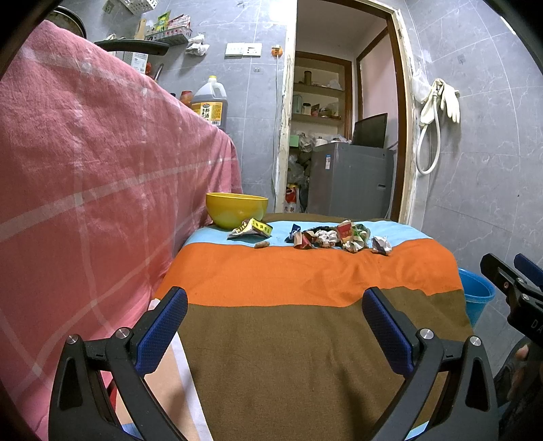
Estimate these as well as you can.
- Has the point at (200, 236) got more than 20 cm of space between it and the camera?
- Yes
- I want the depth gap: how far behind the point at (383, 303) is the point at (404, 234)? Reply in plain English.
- Seen from the camera, the point at (404, 234) lies further off than the point at (383, 303) by about 31.4 cm.
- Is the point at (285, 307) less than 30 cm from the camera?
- Yes
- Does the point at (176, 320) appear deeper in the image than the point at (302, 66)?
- No
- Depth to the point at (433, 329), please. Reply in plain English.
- Along the camera's viewing axis, the point at (433, 329) is 14.6 cm out.
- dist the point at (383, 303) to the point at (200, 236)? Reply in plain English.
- The vector from the point at (383, 303) to the point at (200, 236) has a length of 33.3 cm.
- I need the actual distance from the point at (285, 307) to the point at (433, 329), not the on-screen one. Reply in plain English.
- The 3D distance between the point at (285, 307) and the point at (433, 329) comes to 16.3 cm.
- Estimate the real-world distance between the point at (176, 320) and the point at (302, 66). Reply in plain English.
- The straight-line distance between the point at (176, 320) and the point at (302, 66) is 262.1 cm.
